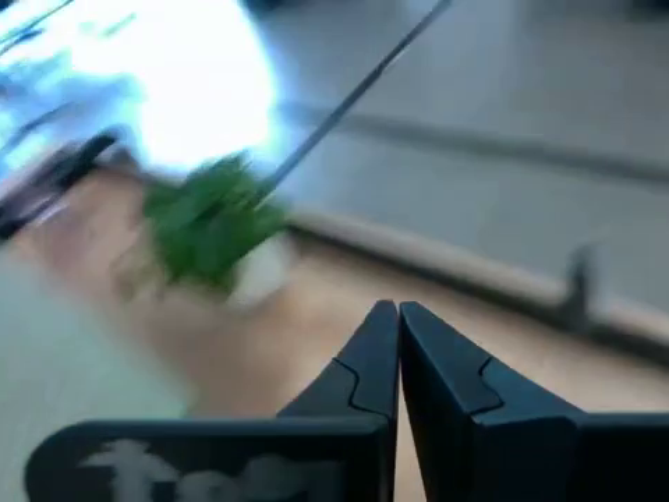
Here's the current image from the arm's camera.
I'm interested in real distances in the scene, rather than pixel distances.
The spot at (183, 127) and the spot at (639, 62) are 2.22 m apart.
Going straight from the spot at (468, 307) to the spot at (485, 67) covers 2.02 m.
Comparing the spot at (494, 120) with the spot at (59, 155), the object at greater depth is the spot at (494, 120).
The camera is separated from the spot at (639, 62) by 1.78 m.
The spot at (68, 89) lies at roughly 3.44 m from the camera.
